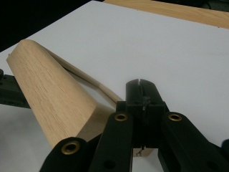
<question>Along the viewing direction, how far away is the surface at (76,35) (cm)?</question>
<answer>Roughly 38.7 cm</answer>
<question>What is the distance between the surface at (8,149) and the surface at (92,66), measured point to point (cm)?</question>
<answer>Roughly 17.7 cm</answer>
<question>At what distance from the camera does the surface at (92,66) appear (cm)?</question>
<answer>Roughly 29.3 cm</answer>
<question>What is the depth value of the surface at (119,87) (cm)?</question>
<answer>Roughly 24.2 cm</answer>
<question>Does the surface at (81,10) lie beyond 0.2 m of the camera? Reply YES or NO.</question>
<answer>YES</answer>
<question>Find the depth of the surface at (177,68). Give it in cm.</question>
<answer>Roughly 23.7 cm</answer>
